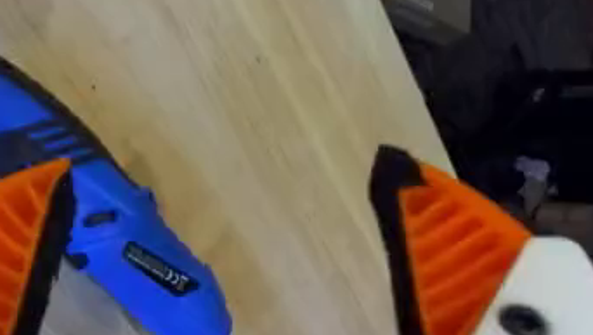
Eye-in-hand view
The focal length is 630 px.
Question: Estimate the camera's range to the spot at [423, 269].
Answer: From where the picture was taken, the spot at [423, 269] is about 5.4 in away.

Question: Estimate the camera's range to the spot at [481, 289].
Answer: From where the picture was taken, the spot at [481, 289] is about 5.2 in away.

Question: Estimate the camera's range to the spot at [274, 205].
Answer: From where the picture was taken, the spot at [274, 205] is about 17.3 in away.

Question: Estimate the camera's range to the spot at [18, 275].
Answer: From where the picture was taken, the spot at [18, 275] is about 5.0 in away.

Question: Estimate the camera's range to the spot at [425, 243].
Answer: From where the picture was taken, the spot at [425, 243] is about 5.7 in away.

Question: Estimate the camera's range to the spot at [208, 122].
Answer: From where the picture was taken, the spot at [208, 122] is about 15.6 in away.

